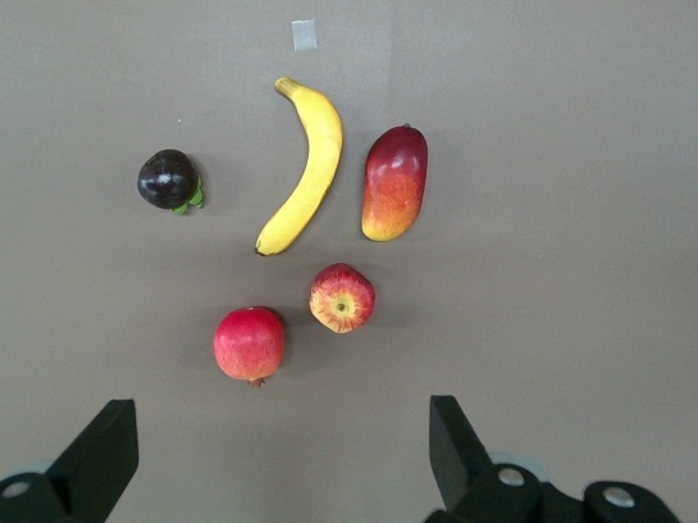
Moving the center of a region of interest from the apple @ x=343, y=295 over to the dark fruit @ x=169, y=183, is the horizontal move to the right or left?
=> left
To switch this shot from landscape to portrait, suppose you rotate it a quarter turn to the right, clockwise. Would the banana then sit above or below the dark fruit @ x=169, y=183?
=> below
